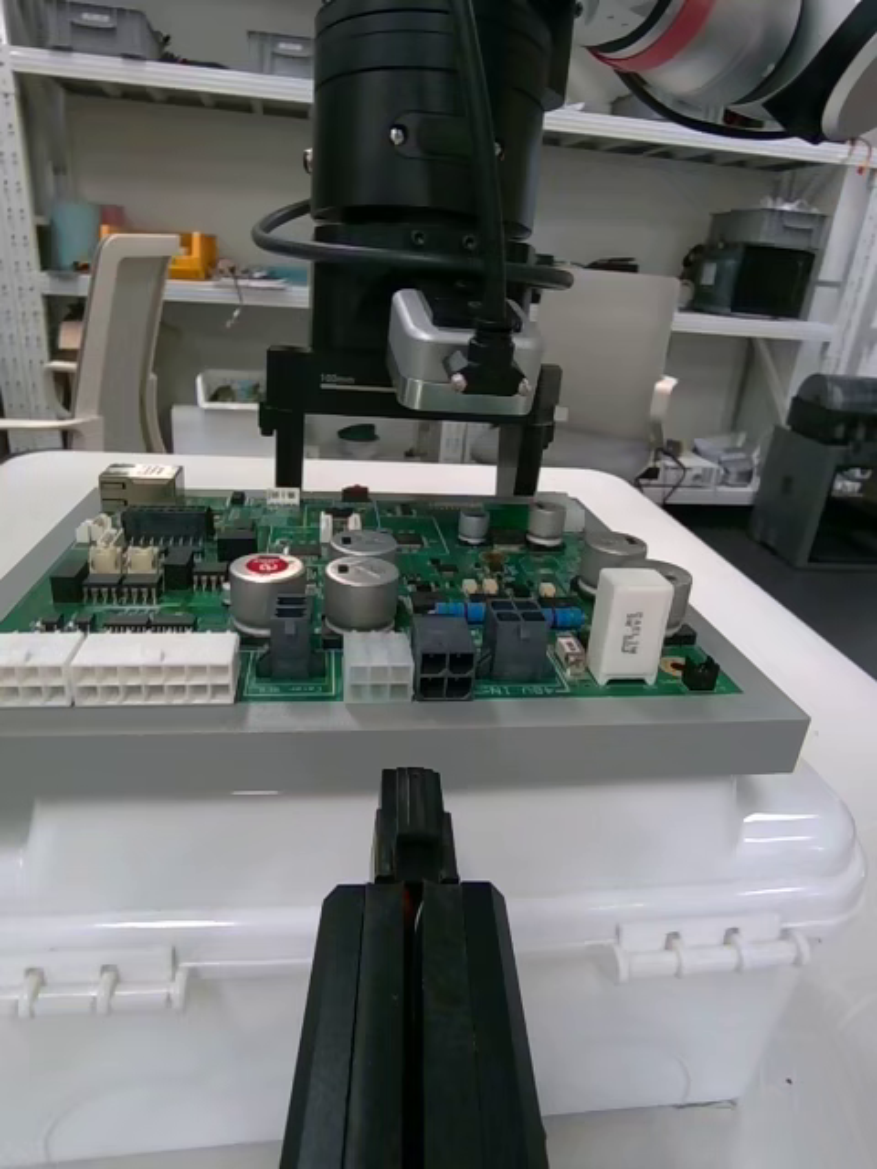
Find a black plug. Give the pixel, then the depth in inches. 412,822, 4.6 inches
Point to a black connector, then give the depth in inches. 450,654, 6.1 inches
